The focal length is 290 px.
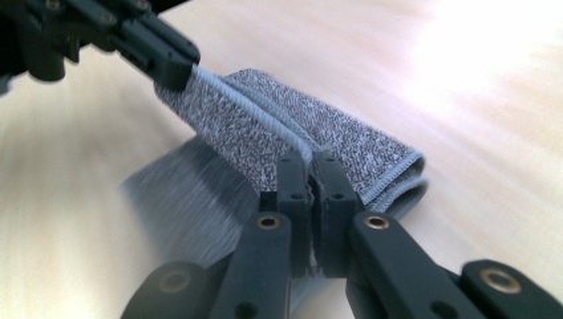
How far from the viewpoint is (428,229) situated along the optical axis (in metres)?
0.162

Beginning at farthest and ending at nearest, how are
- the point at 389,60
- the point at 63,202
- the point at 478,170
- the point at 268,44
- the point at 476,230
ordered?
the point at 268,44 > the point at 389,60 > the point at 63,202 > the point at 478,170 > the point at 476,230

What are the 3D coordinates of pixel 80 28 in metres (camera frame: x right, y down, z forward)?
(-0.102, -0.066, 0.146)

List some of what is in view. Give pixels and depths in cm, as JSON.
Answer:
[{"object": "folded layers", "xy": [372, 156], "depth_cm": 14.0}]

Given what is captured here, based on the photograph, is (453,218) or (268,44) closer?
(453,218)

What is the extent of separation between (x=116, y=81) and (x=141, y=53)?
19.8 centimetres

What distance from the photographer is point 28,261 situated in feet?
0.631

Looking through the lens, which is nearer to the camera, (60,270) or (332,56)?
(60,270)

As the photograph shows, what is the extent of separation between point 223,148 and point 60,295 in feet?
0.461

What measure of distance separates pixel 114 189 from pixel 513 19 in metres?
0.381

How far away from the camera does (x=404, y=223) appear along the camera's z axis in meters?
0.166

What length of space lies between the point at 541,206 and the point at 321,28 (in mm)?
250

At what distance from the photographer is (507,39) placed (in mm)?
253

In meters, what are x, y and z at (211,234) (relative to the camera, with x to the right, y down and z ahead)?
(-0.042, 0.046, 0.176)

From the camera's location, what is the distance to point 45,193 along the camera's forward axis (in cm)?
22.9

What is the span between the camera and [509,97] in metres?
0.212

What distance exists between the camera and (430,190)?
6.94 inches

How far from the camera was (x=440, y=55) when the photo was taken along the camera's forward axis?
0.835 feet
